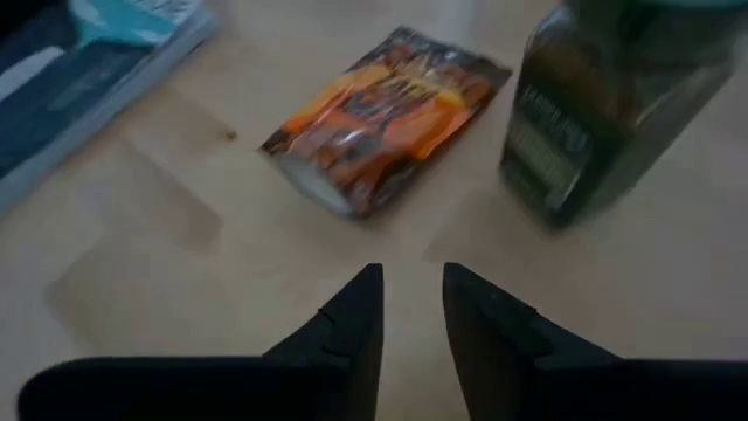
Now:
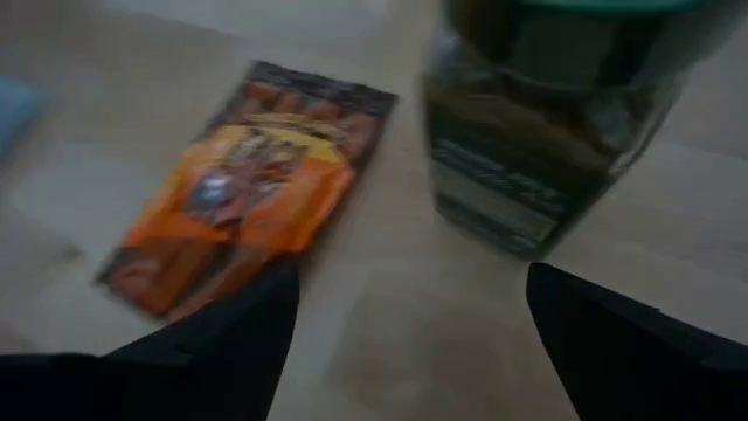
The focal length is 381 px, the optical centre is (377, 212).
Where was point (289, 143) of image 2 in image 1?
[423, 86]
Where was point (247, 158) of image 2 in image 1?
[389, 89]
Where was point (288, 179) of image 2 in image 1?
[421, 108]
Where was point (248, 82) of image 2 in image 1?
[392, 41]
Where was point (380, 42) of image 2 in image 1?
[503, 32]
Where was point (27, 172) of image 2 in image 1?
[201, 74]
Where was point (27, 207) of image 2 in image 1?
[198, 98]
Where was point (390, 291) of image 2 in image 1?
[487, 202]
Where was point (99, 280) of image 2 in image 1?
[263, 148]
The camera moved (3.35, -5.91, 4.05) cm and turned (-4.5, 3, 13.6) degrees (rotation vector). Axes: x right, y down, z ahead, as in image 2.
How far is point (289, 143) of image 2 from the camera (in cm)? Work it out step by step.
Same point in image 1: (423, 86)
Lens distortion: small
Corrected for the turn = (423, 86) rotated by (4.5, -3, -13.6) degrees = (369, 47)
Parallax in y = 47 - 143 = -96 px
Pixels from centre = 47 - 212 = -165 px
Depth = (focal length × move down - pixels from centre × move ahead) / parallax = (381 × (-5.91) - (-165) × 4.05) / (-96) = (-2251.71 - (-668.25)) / (-96) = -1583.46 / (-96) = 16.5 cm
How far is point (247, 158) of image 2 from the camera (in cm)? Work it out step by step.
Same point in image 1: (389, 89)
Lens distortion: small
Corrected for the turn = (389, 89) rotated by (4.5, -3, -13.6) degrees = (336, 58)
Parallax in y = 58 - 158 = -100 px
Pixels from centre = 58 - 212 = -154 px
Depth = (focal length × move down - pixels from centre × move ahead) / parallax = (381 × (-5.91) - (-154) × 4.05) / (-100) = (-2251.71 - (-623.7)) / (-100) = -1628.01 / (-100) = 16.3 cm
